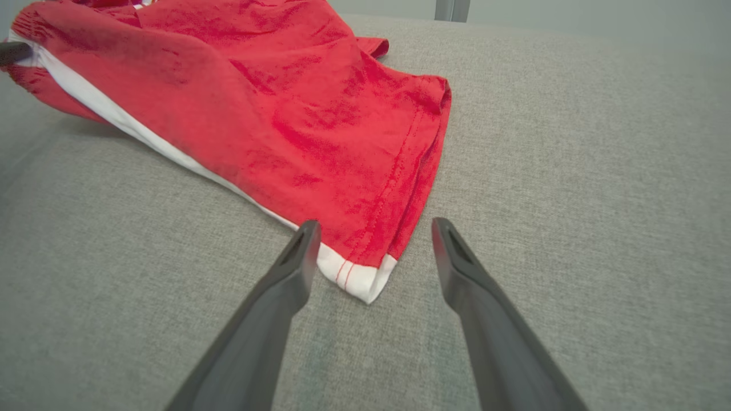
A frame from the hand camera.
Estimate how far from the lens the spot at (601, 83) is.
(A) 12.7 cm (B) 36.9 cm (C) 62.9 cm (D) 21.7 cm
(D)
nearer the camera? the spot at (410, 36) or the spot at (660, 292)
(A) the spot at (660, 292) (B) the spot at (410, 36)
(A)
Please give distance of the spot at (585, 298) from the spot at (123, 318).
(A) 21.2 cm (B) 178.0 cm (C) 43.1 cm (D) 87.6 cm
(A)
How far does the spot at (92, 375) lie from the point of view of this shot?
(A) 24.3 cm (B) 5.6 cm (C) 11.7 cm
(C)
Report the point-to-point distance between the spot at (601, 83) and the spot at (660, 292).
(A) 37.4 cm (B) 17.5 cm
(B)
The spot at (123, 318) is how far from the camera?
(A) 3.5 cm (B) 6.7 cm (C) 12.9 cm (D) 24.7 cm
(C)
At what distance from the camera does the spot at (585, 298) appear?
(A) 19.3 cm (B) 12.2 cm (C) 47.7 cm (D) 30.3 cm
(B)
